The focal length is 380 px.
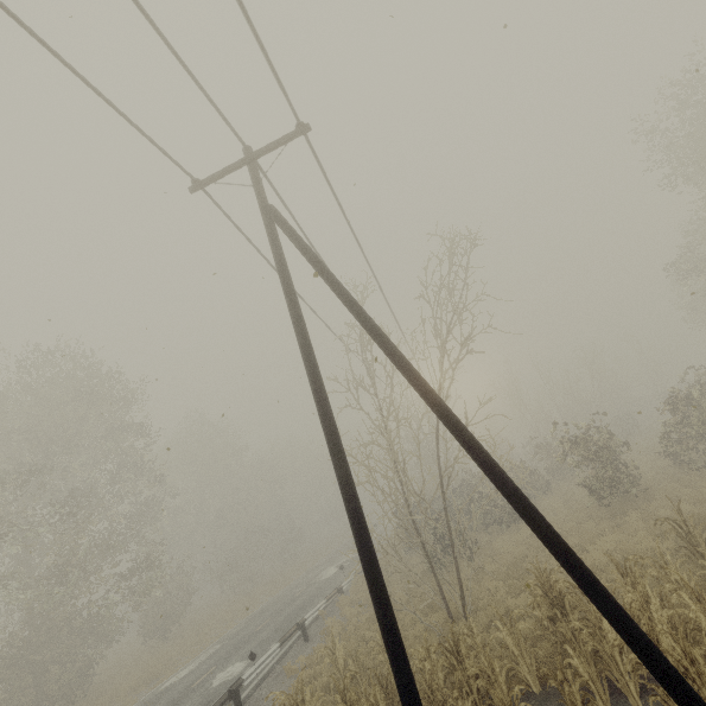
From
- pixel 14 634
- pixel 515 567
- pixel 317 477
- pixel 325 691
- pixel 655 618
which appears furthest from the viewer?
pixel 317 477

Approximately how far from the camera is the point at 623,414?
114 ft

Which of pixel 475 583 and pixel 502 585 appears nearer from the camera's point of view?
pixel 502 585

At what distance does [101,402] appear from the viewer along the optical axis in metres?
20.9

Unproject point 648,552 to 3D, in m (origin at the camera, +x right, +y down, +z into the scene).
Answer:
(8.43, 5.69, 10.76)

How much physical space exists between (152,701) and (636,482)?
2202 centimetres

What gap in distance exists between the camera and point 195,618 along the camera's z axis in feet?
104

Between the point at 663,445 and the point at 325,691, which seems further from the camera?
the point at 663,445

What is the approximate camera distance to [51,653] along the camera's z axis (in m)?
20.3

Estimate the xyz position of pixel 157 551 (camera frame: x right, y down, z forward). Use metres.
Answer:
(-12.19, 12.35, 23.71)

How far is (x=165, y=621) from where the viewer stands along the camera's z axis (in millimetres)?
27910

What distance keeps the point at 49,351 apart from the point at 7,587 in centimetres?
1134

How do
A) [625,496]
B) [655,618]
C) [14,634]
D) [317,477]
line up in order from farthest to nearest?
[317,477] → [14,634] → [625,496] → [655,618]

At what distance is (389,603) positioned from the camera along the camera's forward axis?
5.53 m

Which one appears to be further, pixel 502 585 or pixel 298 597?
pixel 298 597

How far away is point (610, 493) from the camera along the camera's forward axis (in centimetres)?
1618

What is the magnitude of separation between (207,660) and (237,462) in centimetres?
2385

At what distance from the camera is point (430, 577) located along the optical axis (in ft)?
56.6

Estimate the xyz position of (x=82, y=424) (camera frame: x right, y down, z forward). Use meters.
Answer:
(-15.48, 4.08, 21.83)

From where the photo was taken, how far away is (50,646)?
65.4ft
